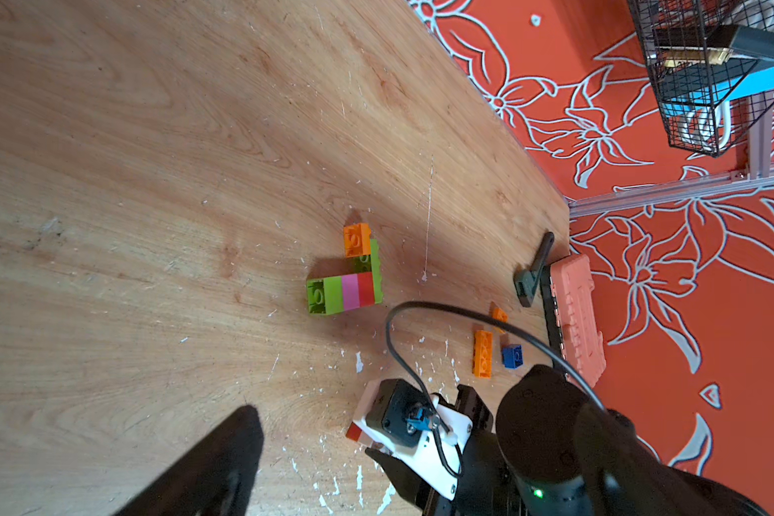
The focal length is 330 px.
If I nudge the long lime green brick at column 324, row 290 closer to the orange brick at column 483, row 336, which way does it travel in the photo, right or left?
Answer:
Right
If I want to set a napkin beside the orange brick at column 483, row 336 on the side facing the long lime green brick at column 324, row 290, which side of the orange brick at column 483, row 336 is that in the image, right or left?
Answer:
Left
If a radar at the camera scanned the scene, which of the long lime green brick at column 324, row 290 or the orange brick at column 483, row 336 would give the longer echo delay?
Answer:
The orange brick
